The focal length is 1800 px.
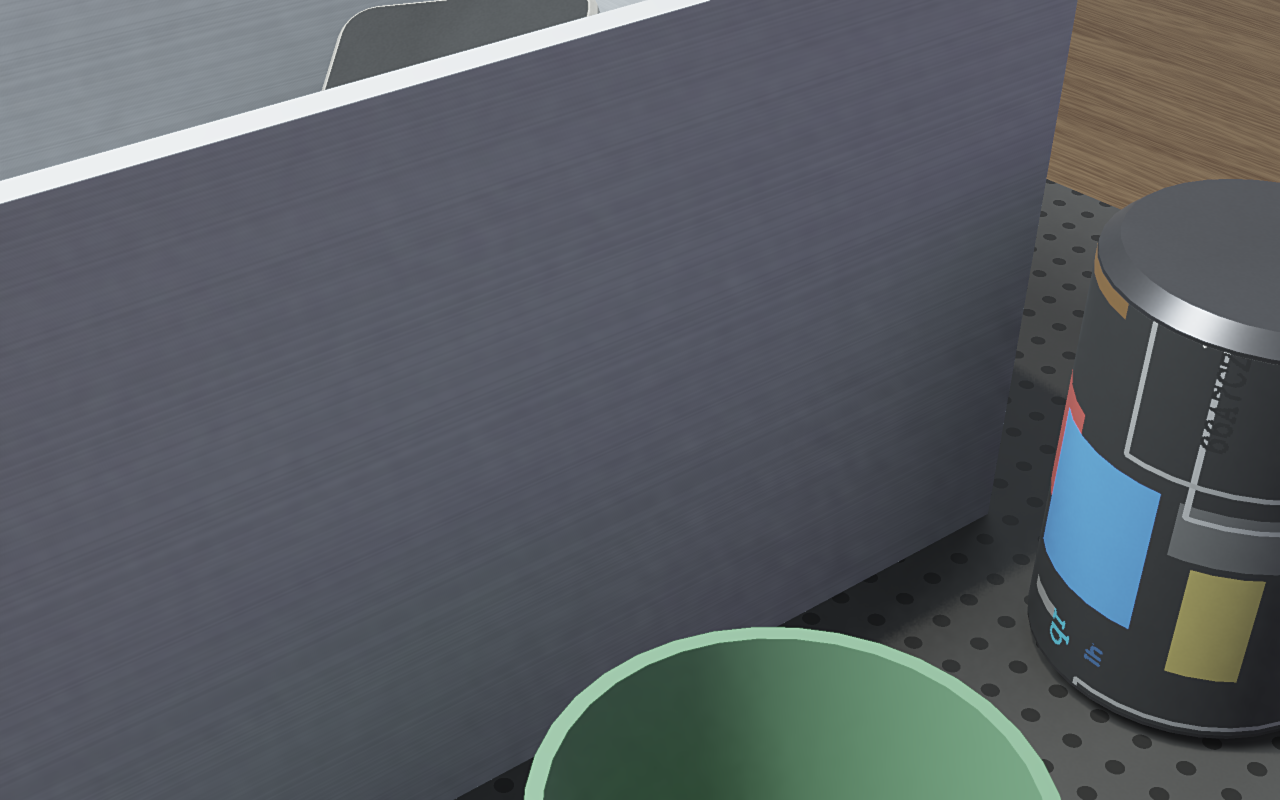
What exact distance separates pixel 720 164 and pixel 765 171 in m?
0.013

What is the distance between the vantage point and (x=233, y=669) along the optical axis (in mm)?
334

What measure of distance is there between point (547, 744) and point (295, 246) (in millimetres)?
92

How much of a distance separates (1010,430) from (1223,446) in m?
0.148

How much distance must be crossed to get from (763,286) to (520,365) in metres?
0.062

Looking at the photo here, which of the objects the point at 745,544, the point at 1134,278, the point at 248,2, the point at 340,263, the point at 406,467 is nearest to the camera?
the point at 340,263

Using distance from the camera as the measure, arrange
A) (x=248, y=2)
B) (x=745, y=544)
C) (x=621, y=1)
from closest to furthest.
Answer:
(x=745, y=544) → (x=248, y=2) → (x=621, y=1)

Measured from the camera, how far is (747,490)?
40.9 centimetres

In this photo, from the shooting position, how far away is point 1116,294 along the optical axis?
37.5 centimetres

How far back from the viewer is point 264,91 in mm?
509

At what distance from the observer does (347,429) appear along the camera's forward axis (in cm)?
32.3

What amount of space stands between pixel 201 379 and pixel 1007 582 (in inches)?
9.33

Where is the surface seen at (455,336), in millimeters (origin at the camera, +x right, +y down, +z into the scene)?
(-34, -12, 329)

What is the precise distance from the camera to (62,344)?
278 mm

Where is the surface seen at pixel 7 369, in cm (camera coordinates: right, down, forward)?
(-9.6, -0.5, 27.4)

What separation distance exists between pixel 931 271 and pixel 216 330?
182 mm

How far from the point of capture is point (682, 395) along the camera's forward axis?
37.8 cm

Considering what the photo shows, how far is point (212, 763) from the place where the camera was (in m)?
0.342

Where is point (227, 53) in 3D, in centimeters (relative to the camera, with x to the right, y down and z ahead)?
(-11.3, -9.5, 49.6)

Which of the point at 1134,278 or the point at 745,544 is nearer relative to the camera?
the point at 1134,278

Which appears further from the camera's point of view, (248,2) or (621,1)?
(621,1)

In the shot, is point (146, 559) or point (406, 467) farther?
point (406, 467)

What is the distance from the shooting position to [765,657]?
12.76 inches
